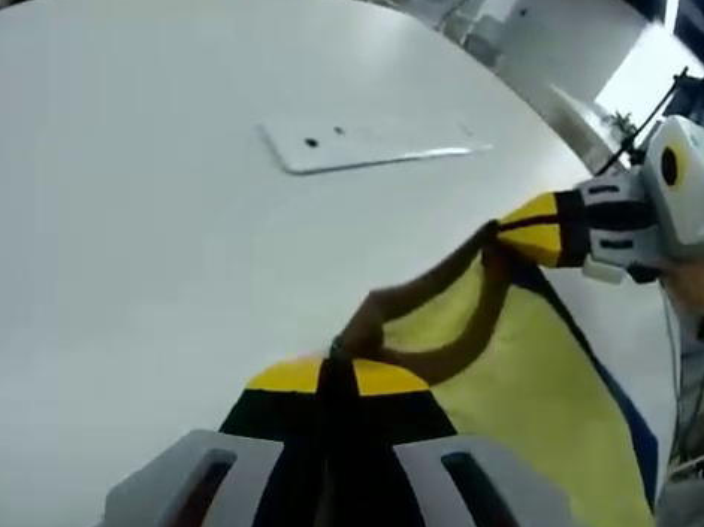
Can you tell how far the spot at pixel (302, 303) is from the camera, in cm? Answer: The camera is separated from the spot at pixel (302, 303) by 16.0 centimetres.
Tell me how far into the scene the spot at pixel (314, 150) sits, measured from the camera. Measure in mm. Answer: The z-distance from the camera to the spot at pixel (314, 150) is 225 millimetres.
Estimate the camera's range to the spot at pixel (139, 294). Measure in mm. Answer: The distance between the lens and the spot at pixel (139, 294) is 126 millimetres.
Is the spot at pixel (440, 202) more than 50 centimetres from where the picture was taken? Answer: Nope
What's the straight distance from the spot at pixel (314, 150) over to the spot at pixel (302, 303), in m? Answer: The distance separating the spot at pixel (314, 150) and the spot at pixel (302, 303) is roughly 0.124 metres.
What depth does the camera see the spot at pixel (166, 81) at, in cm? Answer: From where the picture was taken, the spot at pixel (166, 81) is about 20.5 centimetres away.
